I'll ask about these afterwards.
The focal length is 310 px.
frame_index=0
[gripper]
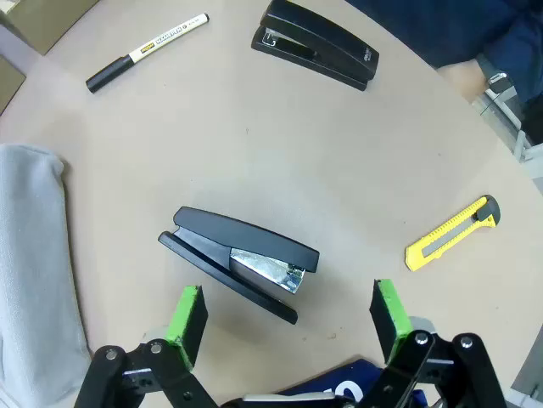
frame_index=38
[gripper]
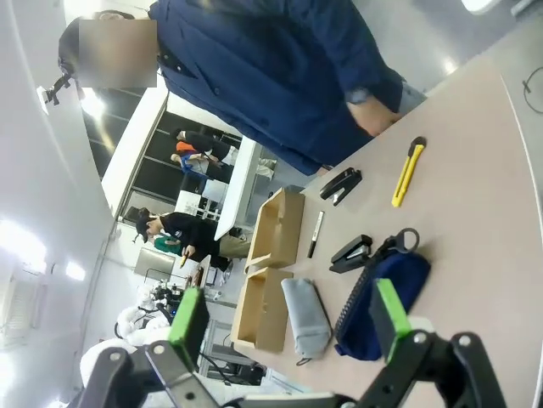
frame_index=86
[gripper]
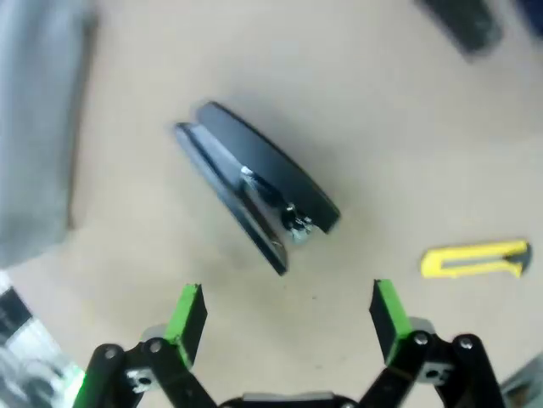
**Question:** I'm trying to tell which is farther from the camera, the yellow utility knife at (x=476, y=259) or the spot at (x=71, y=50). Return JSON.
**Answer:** {"value": "yellow utility knife at (x=476, y=259)"}

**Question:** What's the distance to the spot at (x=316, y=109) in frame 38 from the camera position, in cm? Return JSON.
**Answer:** {"value_cm": 71.6}

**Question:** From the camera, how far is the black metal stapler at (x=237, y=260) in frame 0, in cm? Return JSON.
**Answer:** {"value_cm": 22.5}

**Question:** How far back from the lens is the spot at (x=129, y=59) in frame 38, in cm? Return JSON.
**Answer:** {"value_cm": 66.7}

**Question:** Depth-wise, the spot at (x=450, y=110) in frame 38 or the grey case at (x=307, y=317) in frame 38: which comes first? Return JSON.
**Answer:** {"value": "spot at (x=450, y=110) in frame 38"}

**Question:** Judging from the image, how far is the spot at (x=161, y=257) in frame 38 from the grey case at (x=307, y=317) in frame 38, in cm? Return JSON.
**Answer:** {"value_cm": 574.1}

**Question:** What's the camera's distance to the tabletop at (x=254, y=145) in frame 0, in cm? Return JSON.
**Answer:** {"value_cm": 25.6}

